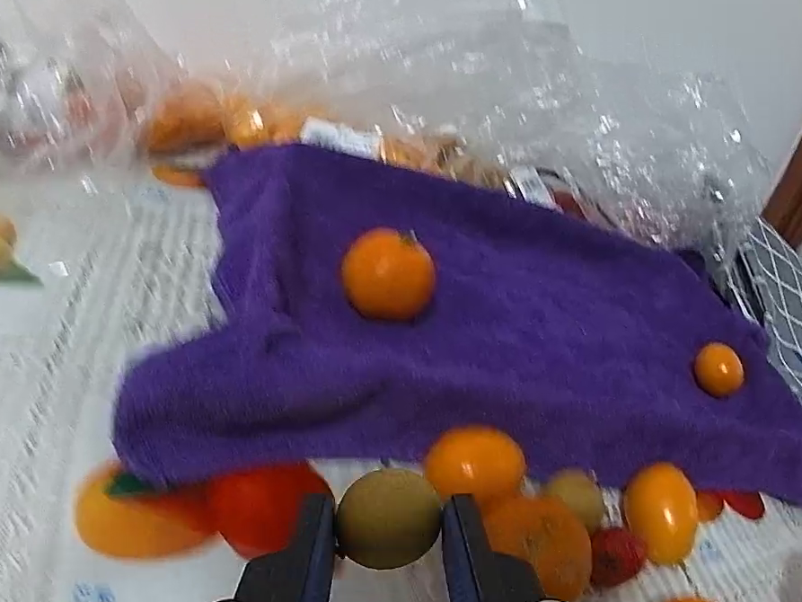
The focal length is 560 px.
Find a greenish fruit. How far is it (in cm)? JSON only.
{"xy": [388, 517], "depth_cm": 11.4}
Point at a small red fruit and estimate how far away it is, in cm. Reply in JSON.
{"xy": [618, 554], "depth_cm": 17.5}
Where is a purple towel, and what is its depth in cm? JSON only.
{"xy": [563, 335], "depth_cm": 30.5}
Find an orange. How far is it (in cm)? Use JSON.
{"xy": [538, 530], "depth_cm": 15.6}
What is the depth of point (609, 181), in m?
0.442
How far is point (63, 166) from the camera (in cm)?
26.0
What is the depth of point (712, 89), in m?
0.336
